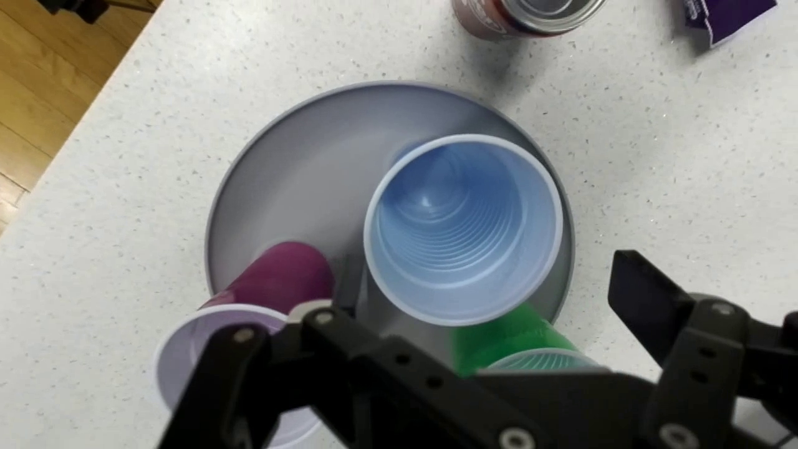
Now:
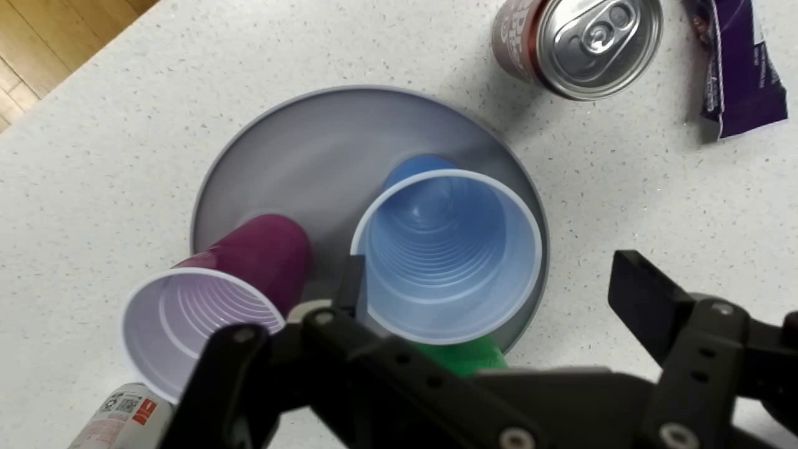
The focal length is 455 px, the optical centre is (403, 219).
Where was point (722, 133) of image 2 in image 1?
[713, 39]
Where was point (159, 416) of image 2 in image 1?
out of view
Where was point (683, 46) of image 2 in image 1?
out of view
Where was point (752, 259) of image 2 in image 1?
[782, 162]
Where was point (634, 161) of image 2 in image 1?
[631, 93]
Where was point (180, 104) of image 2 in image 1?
[166, 156]
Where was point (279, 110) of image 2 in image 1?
[263, 136]
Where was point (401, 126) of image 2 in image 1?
[386, 120]
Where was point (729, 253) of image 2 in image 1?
[756, 161]
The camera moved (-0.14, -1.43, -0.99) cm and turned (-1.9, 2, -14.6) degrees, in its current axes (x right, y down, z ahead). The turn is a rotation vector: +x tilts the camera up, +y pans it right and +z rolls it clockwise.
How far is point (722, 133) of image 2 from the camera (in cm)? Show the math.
Match in image 1: (713, 39)
Lens distortion: small
Corrected for the turn = (713, 39) rotated by (1.9, -2, 14.6) degrees = (730, 107)
Parallax in y = 107 - 133 = -26 px
Pixels from centre = 107 - 219 = -112 px
Depth = (focal length * move down - pixels from centre * move ahead) / parallax = (455 * (-1.43) - (-112) * (-0.99)) / (-26) = (-650.65 - 110.88) / (-26) = -761.53 / (-26) = 29.3 cm
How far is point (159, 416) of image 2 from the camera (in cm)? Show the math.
Match in image 1: out of view, so can't triangulate
Depth ~ 39.0 cm
